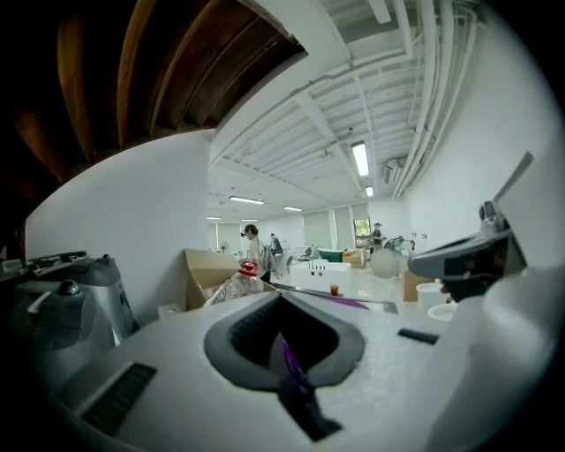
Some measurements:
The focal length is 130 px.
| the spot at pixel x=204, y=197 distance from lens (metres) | 1.30 |
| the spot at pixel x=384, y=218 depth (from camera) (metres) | 3.88 |
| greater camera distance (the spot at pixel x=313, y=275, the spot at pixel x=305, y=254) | spot at pixel x=305, y=254 |
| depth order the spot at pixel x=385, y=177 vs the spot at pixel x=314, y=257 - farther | spot at pixel x=314, y=257 |
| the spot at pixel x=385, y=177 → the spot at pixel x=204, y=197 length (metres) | 3.90 |
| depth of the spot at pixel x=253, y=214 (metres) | 5.20 |
